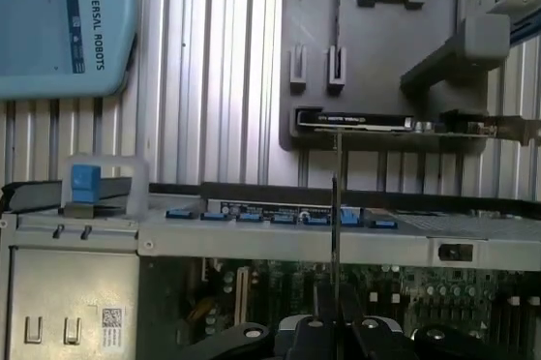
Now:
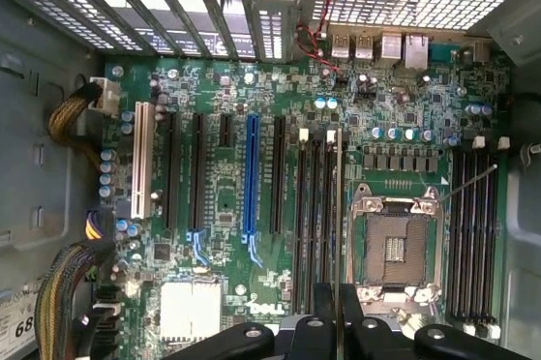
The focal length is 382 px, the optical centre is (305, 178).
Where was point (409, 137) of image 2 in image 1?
[456, 294]
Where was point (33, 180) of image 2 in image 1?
hidden
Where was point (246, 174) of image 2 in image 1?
hidden
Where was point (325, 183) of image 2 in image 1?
hidden
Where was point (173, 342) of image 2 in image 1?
out of view
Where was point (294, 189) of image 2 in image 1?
hidden
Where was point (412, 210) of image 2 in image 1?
hidden
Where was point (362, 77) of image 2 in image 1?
hidden
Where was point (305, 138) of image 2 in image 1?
[374, 300]
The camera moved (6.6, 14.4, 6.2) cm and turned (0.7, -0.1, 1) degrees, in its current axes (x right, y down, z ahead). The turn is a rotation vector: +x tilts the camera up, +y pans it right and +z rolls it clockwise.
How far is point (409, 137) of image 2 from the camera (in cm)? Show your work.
Match in image 1: (456, 294)
Lens distortion: small
Without the rotation = (456, 294) rotated by (-0.7, 0.1, -1) degrees = (459, 297)
Parallax in y = 297 − 137 = 160 px
Pixels from centre = 297 − 178 = 119 px
Depth = (focal length × move down − pixels from centre × move ahead) ÷ parallax = (382 × 14.4 − 119 × 6.2) ÷ 160 = (5500.8 − 737.8) ÷ 160 = 4763 ÷ 160 = 29.8 cm
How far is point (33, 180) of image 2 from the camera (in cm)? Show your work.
Match in image 1: hidden, so can't triangulate
Estimated depth ≈ 22.6 cm
